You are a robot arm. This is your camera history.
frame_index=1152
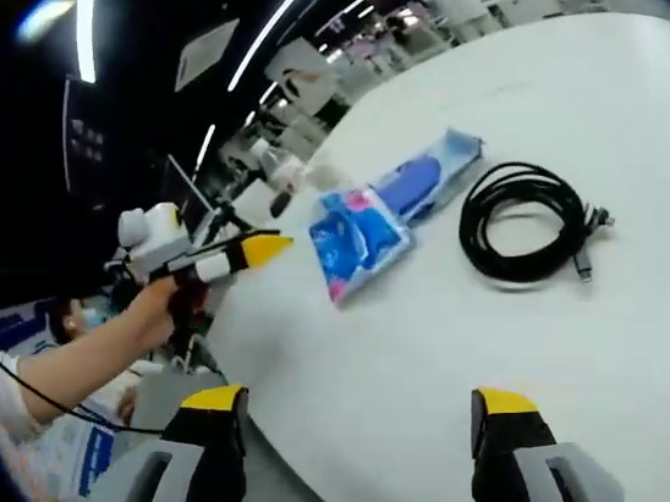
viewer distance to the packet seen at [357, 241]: 26.5 centimetres
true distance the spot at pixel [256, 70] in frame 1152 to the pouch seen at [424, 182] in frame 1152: 543.7 centimetres
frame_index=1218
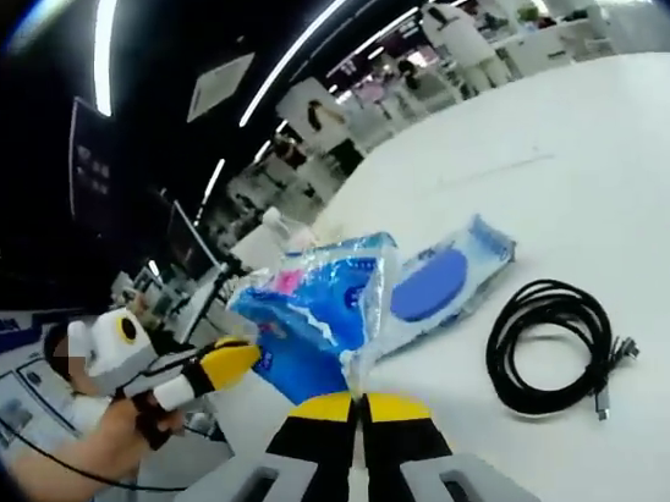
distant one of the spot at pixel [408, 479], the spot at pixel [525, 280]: The spot at pixel [525, 280]
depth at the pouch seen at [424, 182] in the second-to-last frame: 27.8 centimetres
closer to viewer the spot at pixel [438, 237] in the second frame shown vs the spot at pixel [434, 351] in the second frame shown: The spot at pixel [434, 351] in the second frame shown
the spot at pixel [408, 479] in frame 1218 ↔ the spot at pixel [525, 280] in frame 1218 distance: 23.1 centimetres
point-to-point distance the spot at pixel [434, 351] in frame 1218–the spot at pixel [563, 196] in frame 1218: 24.4 centimetres
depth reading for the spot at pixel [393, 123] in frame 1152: 51.6 centimetres
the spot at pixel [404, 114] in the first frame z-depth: 51.3 centimetres
